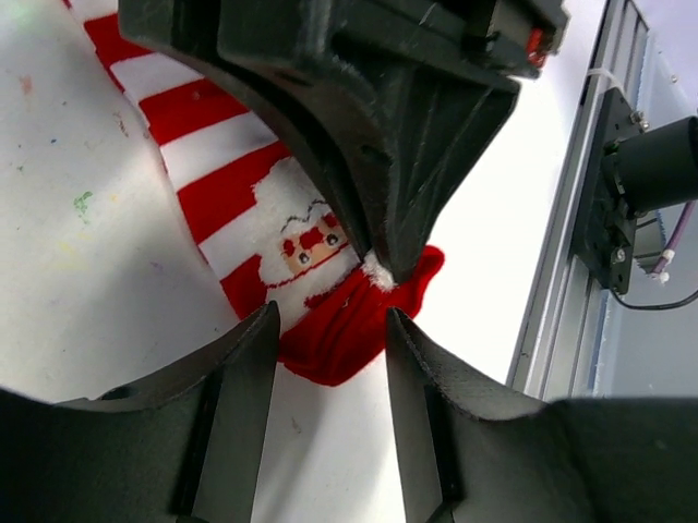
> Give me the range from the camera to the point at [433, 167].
about 5.2 inches
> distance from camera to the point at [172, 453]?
about 2.5 inches
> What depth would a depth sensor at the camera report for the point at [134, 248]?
about 5.5 inches
